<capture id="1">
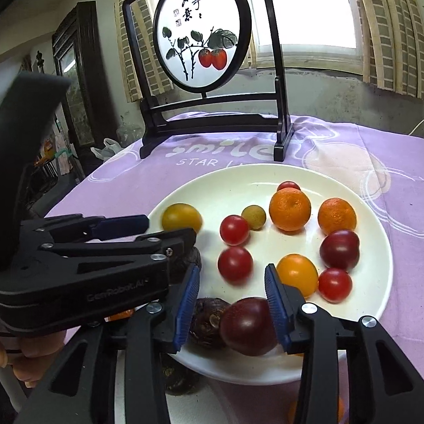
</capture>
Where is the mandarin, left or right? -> Right
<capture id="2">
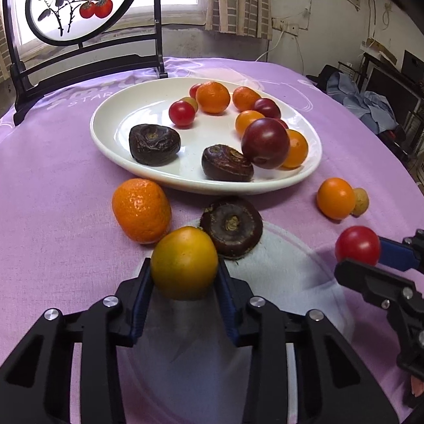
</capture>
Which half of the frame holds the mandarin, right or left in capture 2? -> Left
